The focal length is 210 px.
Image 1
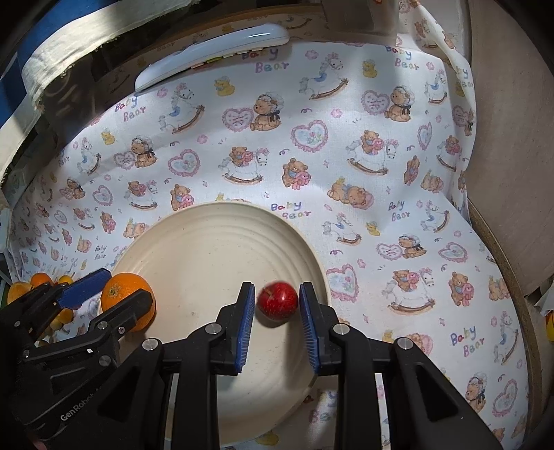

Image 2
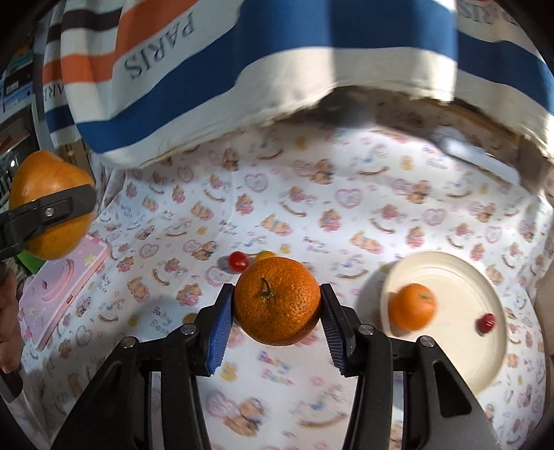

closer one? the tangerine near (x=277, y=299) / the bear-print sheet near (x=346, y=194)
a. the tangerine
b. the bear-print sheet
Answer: a
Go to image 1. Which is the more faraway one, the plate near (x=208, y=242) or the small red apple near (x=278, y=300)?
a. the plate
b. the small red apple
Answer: a
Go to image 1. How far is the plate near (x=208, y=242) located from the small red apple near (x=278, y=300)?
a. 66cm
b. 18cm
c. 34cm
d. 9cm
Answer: d
